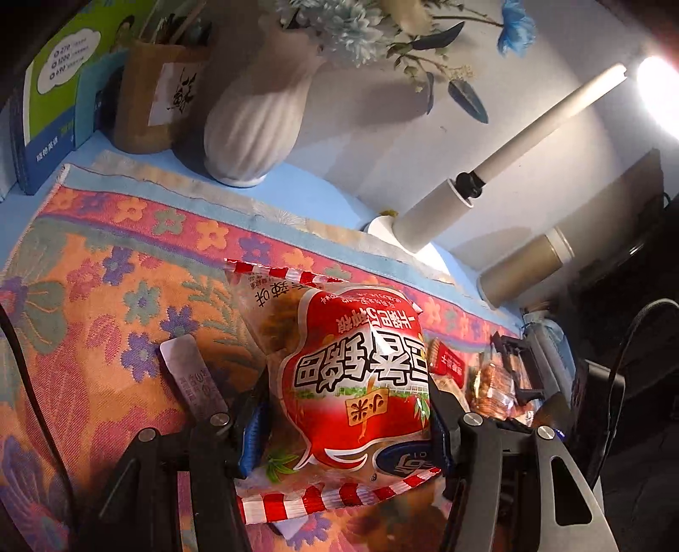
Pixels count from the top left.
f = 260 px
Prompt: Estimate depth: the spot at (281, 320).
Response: 10.3 centimeters

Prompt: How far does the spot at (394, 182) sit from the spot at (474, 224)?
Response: 16.4 centimeters

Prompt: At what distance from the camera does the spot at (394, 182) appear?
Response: 33.2 centimeters

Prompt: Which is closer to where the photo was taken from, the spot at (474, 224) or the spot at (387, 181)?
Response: the spot at (387, 181)

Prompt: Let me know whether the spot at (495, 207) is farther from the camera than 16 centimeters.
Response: yes

